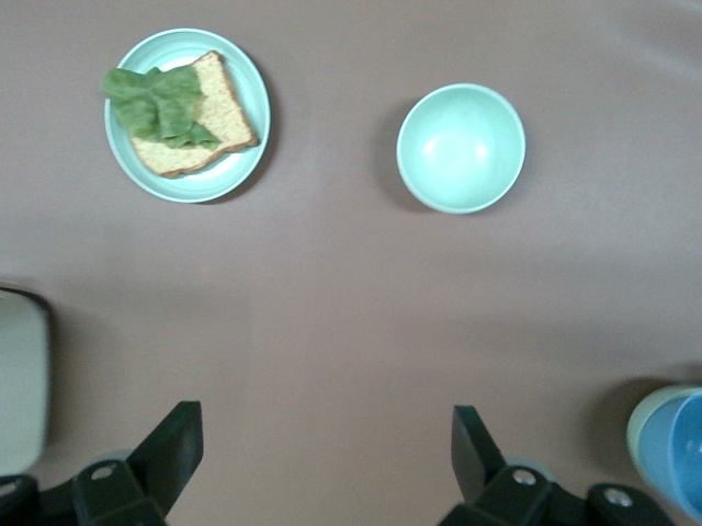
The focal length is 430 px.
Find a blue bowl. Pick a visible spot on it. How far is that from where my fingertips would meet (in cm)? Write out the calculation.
Where the fingertips would meet: at (327, 428), depth ≈ 16.4 cm
Blue bowl: at (462, 143), depth ≈ 49.4 cm
Ahead = object depth - fingertip depth = 49.4 - 16.4 = 33.0 cm
Right of the fingertips ≈ 13.6 cm
Down from the fingertips ≈ -20.8 cm
Distance = √(ahead² + right² + down²) = √(33.0² + 13.6² + (-20.8)²) = 41.3 cm
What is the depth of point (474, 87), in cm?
44.6
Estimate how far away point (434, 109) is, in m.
0.469
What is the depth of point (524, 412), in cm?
53.9
